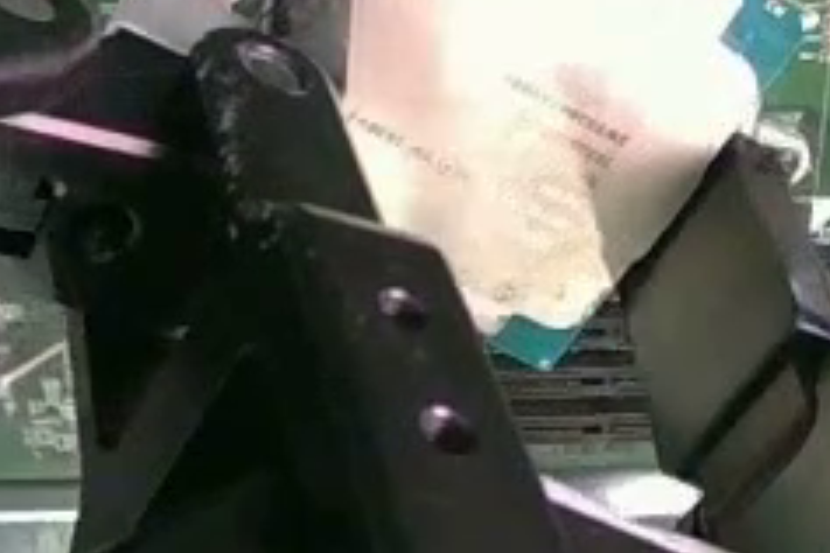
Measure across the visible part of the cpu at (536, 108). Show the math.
Physical size ≈ 4.1 cm
Endpoints: (355, 2), (687, 198)
Size in pixels = √((687 − 355)² + (198 − 2)²) = 386 px
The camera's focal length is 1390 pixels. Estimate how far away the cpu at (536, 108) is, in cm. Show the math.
Distance = focal length × physical size ÷ size in pixels = 1390 × 4.1 ÷ 386 = 14.8 cm
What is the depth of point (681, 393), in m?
0.139
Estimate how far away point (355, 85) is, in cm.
14.3
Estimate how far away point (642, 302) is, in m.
0.151
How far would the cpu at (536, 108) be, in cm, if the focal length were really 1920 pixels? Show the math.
Distance = focal length × physical size ÷ size in pixels = 1920 × 4.1 ÷ 386 = 20.4 cm
